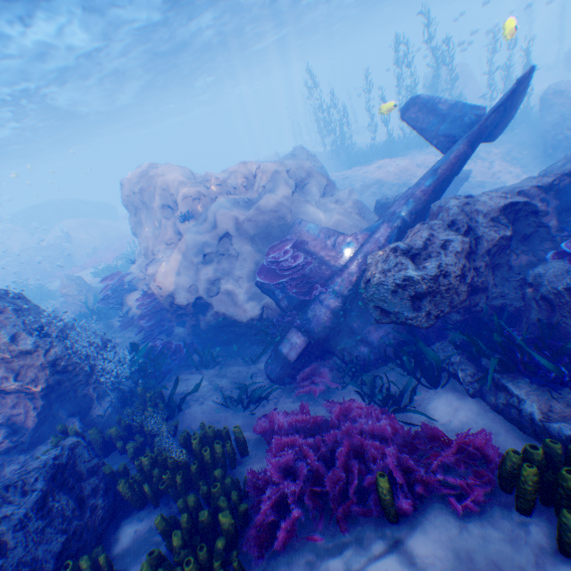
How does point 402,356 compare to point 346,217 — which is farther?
point 346,217

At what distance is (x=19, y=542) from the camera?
349cm

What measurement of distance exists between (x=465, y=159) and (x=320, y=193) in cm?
470

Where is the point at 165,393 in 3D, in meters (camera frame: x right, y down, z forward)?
(-3.27, 2.95, 7.78)

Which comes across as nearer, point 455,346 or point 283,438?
point 283,438

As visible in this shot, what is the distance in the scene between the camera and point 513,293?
5.60m

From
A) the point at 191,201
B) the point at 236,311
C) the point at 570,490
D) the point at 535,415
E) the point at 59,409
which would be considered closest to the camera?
the point at 570,490

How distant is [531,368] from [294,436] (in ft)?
12.3

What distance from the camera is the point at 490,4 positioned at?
74.4 m

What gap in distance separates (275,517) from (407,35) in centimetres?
9882

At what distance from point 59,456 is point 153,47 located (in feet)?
87.9

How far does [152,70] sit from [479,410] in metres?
33.3

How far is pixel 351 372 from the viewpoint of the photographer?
23.3 feet

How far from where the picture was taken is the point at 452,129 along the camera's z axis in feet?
27.1

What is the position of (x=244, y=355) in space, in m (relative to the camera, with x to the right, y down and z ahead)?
(-1.41, 2.44, 9.93)

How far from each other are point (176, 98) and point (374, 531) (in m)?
50.1

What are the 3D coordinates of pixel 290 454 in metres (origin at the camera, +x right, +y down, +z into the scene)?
(0.07, 2.50, 4.21)

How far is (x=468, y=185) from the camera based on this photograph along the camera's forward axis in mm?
15594

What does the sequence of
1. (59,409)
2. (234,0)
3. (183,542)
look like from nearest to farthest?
(183,542)
(59,409)
(234,0)

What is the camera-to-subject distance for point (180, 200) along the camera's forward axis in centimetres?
1217

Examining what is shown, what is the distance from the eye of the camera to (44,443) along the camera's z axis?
583 cm

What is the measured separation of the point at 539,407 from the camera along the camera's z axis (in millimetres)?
3994

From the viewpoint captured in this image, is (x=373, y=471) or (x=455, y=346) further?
(x=455, y=346)
